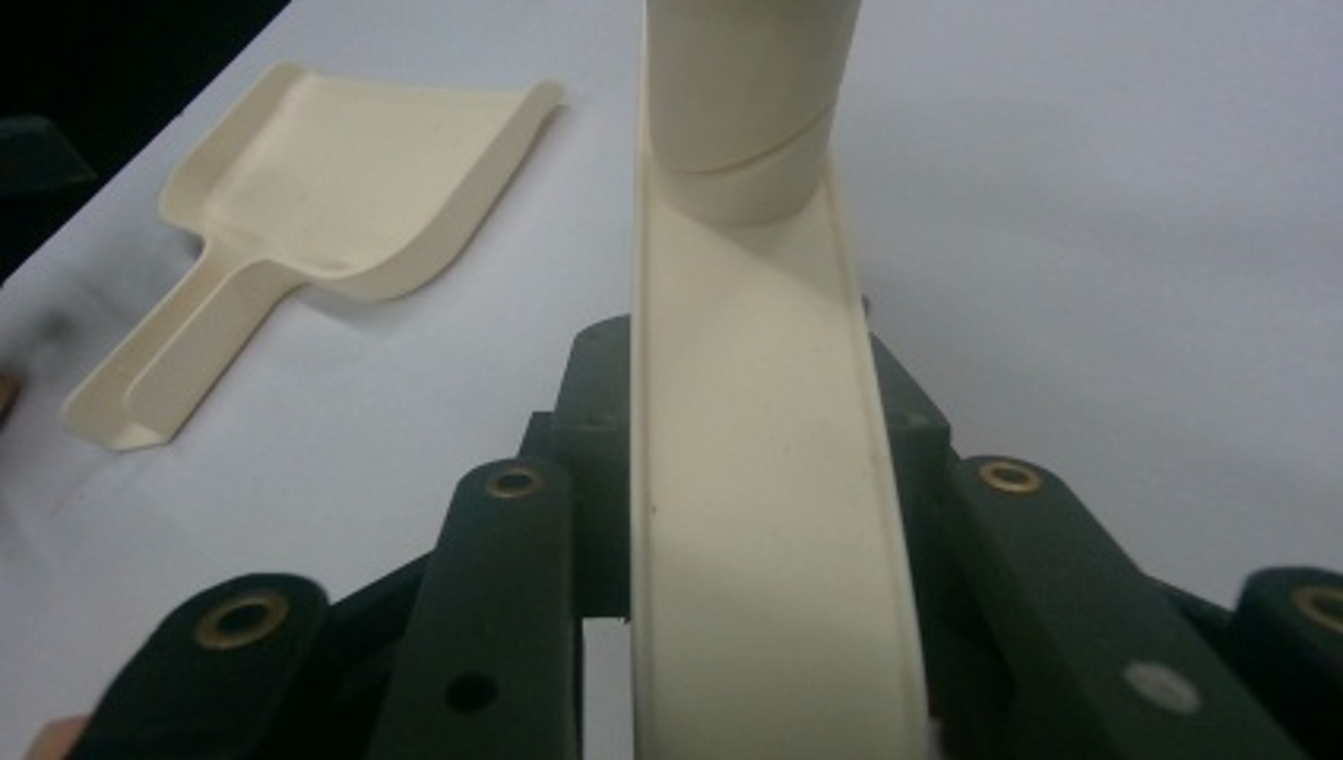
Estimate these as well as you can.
Q1. Reading across the image the way English is read, which one comes later, the cream dustpan or the handle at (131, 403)?
A1. The cream dustpan

Q2. If the cream dustpan is pushed straight away from the handle, which way does the cream dustpan slide in the image, right or left?
A2. Right

